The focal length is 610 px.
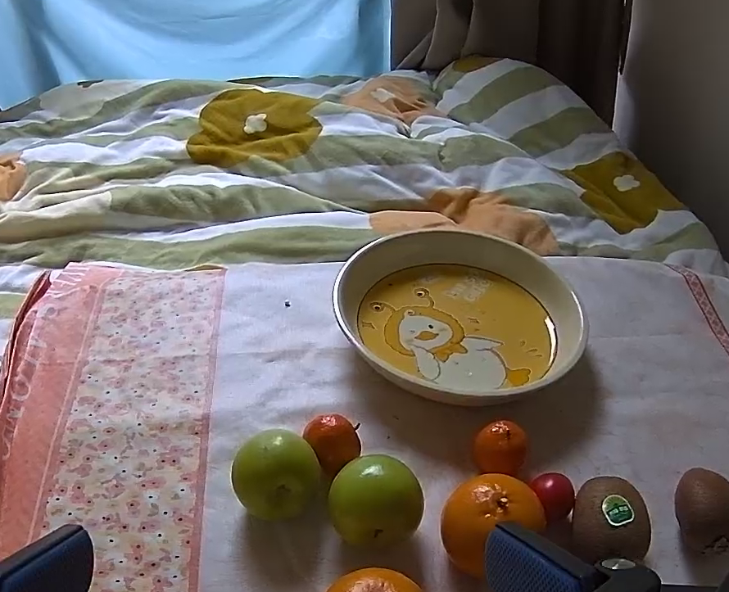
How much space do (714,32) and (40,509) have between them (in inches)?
55.70

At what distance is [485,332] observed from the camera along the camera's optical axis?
1.589 feet

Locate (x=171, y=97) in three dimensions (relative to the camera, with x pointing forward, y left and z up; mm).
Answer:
(1222, 398, 439)

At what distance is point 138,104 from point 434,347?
3.390ft

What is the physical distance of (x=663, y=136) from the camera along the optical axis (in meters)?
1.343

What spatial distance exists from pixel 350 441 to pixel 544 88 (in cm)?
109.8

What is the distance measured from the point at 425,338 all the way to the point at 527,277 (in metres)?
0.118

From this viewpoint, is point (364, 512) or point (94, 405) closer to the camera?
point (364, 512)

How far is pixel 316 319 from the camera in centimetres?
50.0

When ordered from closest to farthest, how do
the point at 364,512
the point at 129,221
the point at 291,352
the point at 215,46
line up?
1. the point at 364,512
2. the point at 291,352
3. the point at 129,221
4. the point at 215,46

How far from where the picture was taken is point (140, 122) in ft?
3.929

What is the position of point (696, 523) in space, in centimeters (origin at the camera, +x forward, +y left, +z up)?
(32.5, -21.4, -13.2)

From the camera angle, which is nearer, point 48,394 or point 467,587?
point 467,587

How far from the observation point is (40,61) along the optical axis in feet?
4.857

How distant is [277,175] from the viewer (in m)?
1.032

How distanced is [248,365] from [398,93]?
1025 millimetres

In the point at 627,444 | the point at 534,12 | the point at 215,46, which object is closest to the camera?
the point at 627,444

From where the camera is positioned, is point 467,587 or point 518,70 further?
point 518,70

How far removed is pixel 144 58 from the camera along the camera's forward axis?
1.537 metres

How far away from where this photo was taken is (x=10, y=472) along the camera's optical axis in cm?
36.4

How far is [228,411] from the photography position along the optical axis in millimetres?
418

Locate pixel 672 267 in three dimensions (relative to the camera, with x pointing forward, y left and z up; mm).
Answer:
(585, -324, 40)

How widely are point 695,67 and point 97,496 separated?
1394 millimetres
